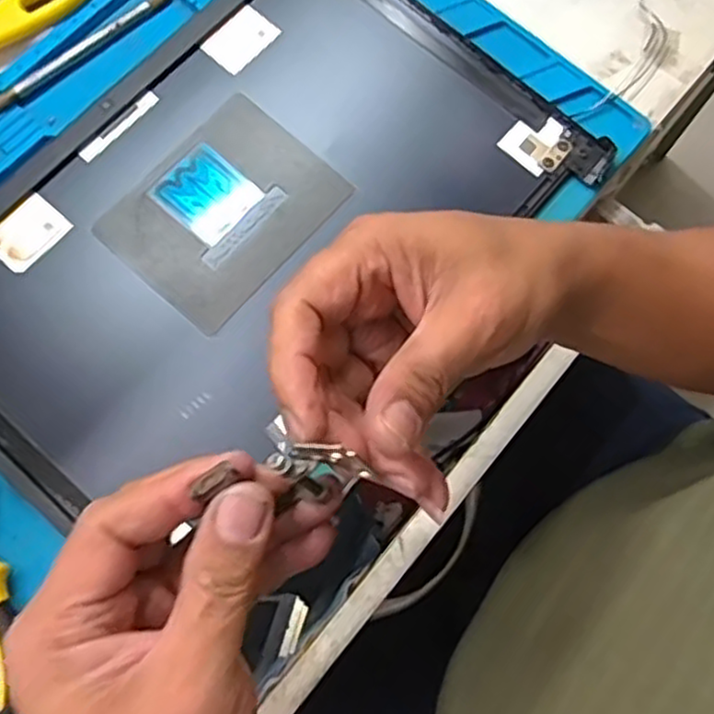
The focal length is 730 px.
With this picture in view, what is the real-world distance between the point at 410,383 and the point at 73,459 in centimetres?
22.8

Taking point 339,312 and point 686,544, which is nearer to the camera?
point 339,312

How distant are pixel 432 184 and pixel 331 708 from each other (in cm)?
35.8

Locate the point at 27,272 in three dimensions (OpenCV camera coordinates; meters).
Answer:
(-0.183, -0.049, 0.421)

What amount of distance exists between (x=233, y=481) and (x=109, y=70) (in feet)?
1.04

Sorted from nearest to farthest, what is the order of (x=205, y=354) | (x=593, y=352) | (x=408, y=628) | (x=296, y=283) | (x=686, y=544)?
(x=296, y=283) < (x=686, y=544) < (x=593, y=352) < (x=205, y=354) < (x=408, y=628)

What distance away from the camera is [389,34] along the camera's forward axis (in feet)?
1.46

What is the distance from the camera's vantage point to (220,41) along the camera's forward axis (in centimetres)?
44.5

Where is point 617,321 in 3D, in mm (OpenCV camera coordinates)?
(122, -17, 330)

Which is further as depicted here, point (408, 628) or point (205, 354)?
point (408, 628)

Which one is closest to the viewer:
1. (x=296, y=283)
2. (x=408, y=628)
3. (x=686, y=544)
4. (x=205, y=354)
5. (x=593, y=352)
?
(x=296, y=283)

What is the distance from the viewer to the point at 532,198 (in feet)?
1.38

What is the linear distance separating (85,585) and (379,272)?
143 millimetres

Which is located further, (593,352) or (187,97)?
(187,97)

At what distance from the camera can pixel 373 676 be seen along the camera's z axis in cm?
52.7

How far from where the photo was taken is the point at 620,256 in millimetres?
308

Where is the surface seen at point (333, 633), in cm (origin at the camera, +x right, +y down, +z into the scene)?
(-1.1, 14.6, 40.5)

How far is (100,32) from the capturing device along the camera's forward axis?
0.45 m

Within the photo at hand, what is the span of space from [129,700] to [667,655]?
0.20m

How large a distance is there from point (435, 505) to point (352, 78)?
284 millimetres

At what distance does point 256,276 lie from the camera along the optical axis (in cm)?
42.0

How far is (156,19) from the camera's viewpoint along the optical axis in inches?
17.95

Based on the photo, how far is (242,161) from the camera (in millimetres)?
430
